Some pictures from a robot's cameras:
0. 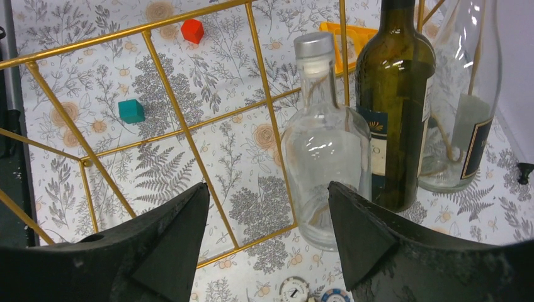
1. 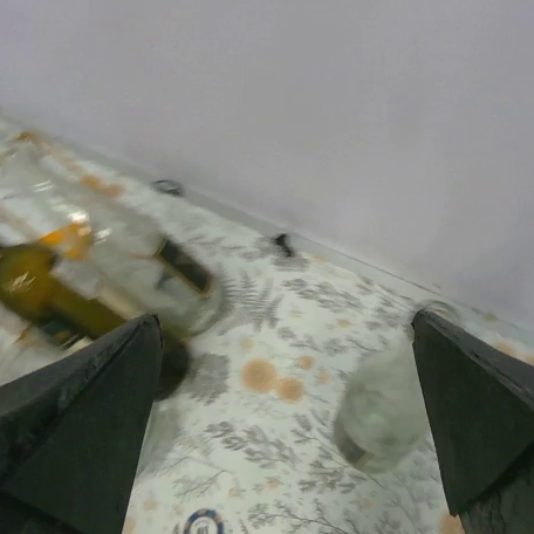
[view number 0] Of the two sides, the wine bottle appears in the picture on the right.
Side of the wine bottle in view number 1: left.
